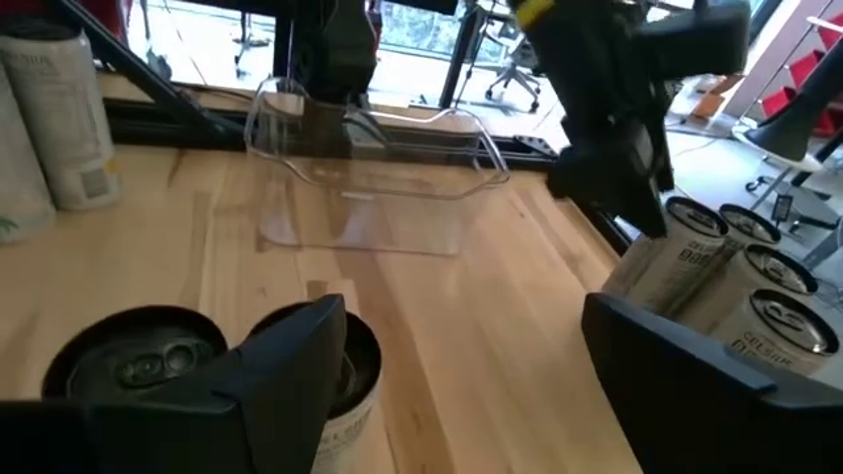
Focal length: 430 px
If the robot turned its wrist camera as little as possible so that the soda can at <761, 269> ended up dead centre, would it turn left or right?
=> right
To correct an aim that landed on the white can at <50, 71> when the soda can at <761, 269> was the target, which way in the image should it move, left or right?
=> right
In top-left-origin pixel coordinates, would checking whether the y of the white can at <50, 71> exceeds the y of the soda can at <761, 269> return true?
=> no
